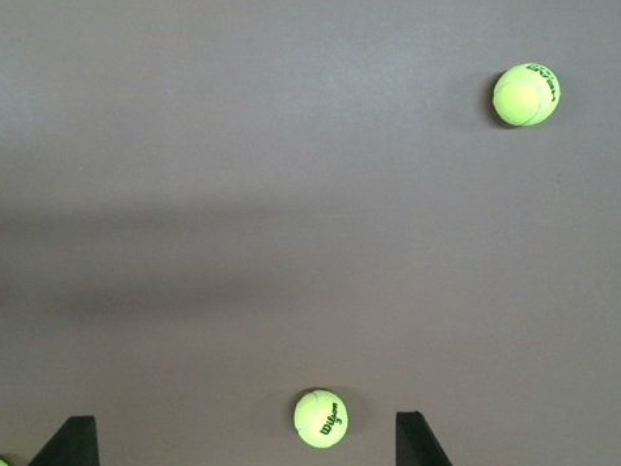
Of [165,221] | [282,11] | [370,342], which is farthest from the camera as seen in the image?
[370,342]

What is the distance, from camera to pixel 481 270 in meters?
0.642

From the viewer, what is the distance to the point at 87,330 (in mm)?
642

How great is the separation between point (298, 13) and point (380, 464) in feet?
1.926

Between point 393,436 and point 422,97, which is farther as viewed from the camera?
point 393,436

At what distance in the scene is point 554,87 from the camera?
1.794 feet

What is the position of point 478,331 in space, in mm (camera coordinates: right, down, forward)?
(214, 126, 658)

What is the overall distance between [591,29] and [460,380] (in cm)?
44.7

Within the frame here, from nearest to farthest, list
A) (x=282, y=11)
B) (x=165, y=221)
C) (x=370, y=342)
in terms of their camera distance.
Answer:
(x=282, y=11) → (x=165, y=221) → (x=370, y=342)

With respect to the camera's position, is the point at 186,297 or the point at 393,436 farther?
the point at 393,436

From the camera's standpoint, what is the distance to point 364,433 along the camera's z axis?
2.242 feet

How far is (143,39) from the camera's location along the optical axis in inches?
22.57

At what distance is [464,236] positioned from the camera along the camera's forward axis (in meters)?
0.632

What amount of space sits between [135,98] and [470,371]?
541 mm

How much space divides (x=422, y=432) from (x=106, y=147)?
56.0 centimetres

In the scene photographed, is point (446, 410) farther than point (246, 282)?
Yes

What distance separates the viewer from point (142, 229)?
61.8 centimetres

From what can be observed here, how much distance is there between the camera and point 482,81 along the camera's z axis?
595mm

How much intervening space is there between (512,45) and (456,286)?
0.290m

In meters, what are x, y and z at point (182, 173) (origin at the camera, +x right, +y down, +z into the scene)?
(-0.155, -0.072, 0.605)

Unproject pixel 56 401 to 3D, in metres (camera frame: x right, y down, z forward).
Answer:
(-0.343, 0.228, 0.661)

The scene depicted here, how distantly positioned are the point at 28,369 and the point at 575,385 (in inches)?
28.49

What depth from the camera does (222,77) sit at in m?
0.585
